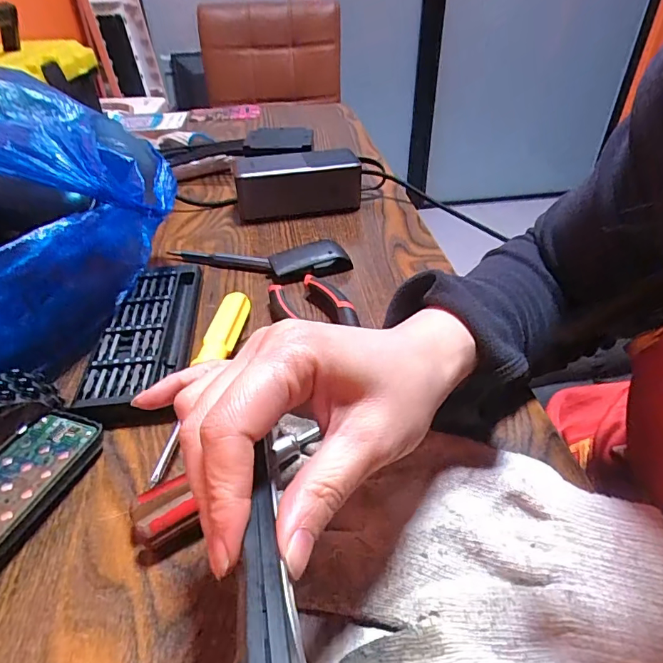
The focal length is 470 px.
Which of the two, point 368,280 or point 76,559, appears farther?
point 368,280

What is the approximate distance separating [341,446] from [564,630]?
119 millimetres

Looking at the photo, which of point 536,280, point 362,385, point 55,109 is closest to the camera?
point 362,385

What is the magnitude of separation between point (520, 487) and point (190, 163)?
1.598 ft

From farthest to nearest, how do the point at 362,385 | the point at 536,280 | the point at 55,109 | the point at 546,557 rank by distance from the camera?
the point at 55,109 → the point at 536,280 → the point at 546,557 → the point at 362,385

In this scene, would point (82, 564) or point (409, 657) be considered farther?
point (82, 564)

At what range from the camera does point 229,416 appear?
142 mm

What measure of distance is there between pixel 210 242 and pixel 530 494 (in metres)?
0.348

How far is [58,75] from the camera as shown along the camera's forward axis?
583 millimetres

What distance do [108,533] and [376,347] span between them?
0.537ft

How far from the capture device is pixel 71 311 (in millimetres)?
309

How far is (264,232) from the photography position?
0.459m

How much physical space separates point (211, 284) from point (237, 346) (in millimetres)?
91

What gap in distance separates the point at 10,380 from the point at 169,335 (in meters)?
0.096

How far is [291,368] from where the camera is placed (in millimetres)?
153

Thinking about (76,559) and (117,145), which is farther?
(117,145)

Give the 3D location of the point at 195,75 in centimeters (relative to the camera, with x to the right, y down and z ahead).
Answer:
(-43.5, -81.8, 149.3)

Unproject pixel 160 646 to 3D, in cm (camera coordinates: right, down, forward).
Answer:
(-6.9, 12.8, 18.9)

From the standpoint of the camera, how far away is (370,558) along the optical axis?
20.7 cm

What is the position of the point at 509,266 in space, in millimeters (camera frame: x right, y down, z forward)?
(109, -40, 285)

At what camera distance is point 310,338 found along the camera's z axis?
6.31 inches

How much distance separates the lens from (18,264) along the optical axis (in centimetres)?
26.5

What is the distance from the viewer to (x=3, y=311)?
0.899ft
